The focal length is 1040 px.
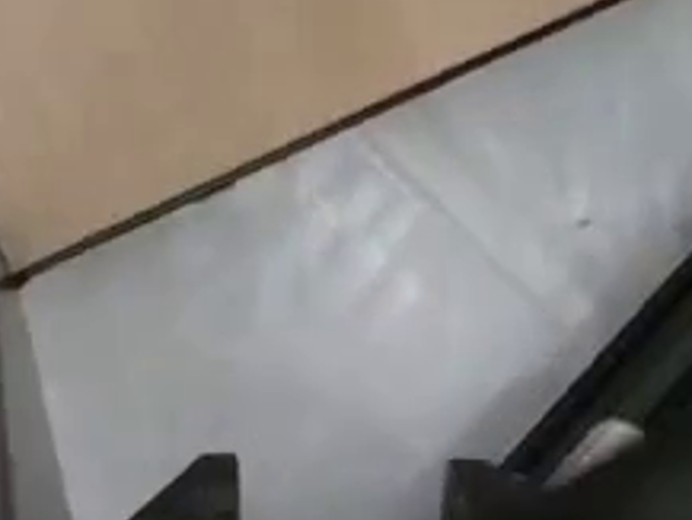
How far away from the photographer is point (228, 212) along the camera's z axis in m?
0.224

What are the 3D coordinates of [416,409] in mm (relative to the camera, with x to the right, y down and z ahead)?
(16, 35, 242)

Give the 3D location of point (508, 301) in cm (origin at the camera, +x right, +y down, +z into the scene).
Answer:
(3.7, 1.0, 24.4)

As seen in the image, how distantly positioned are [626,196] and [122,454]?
13.2 centimetres

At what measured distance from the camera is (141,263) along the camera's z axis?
21.8cm

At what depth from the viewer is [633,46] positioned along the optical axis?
9.91 inches

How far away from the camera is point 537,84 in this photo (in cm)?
24.5

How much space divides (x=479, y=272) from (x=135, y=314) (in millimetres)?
79

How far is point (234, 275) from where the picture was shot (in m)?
0.225

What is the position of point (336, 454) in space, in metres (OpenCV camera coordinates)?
(-0.003, 0.045, 0.238)

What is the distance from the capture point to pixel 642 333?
25.5cm

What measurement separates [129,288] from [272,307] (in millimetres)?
32

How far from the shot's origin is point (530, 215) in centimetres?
24.5

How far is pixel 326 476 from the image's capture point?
0.238 meters

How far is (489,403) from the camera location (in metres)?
0.247

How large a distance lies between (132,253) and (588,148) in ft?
0.358

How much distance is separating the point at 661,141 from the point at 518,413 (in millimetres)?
73

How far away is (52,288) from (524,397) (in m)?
0.114
